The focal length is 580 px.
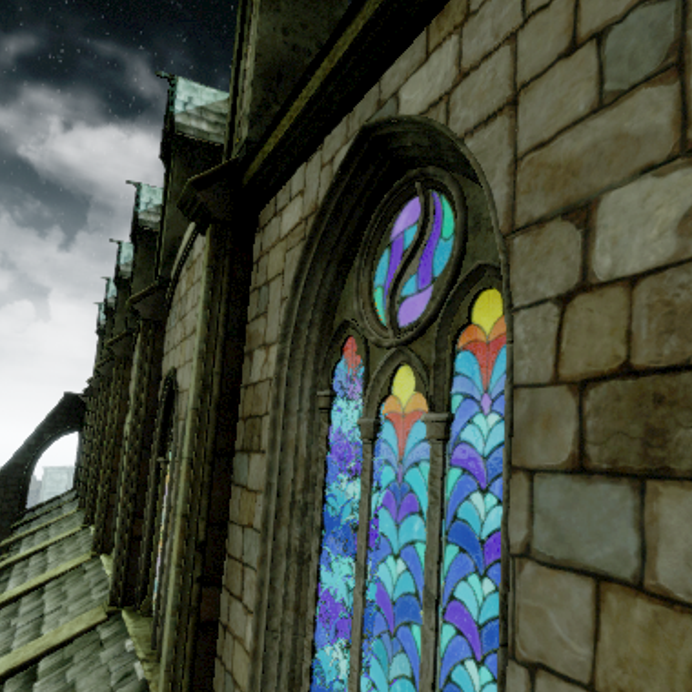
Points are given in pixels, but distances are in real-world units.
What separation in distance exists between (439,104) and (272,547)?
3844 millimetres

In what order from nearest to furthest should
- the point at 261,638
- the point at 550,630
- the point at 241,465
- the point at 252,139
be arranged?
1. the point at 550,630
2. the point at 261,638
3. the point at 241,465
4. the point at 252,139

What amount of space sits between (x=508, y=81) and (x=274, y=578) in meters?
4.31

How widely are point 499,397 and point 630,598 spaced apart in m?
22.2

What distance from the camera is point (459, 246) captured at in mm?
3749

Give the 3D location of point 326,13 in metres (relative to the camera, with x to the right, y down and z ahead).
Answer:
(-0.25, -4.01, 7.31)

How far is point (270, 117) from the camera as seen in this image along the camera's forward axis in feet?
22.2

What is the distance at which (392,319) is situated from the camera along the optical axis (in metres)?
4.51

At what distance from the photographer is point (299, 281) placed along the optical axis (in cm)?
542

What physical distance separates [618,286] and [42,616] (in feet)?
47.3

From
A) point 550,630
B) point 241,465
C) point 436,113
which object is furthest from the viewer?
point 241,465

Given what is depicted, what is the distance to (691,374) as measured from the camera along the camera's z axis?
190 centimetres

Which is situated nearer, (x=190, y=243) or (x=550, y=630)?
(x=550, y=630)

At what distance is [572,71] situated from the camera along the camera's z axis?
2.61 m

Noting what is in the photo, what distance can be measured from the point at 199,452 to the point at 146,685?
12.2ft

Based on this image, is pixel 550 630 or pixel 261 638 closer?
pixel 550 630

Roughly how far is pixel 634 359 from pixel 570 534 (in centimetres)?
70

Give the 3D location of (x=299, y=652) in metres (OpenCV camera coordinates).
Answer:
(-0.41, 2.71, 4.99)

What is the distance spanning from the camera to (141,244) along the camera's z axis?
697 inches

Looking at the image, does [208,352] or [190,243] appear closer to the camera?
[208,352]

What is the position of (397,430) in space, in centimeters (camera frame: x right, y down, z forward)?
(54, 91, 613)

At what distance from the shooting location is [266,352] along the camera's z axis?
19.3 feet

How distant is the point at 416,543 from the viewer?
100.0 ft
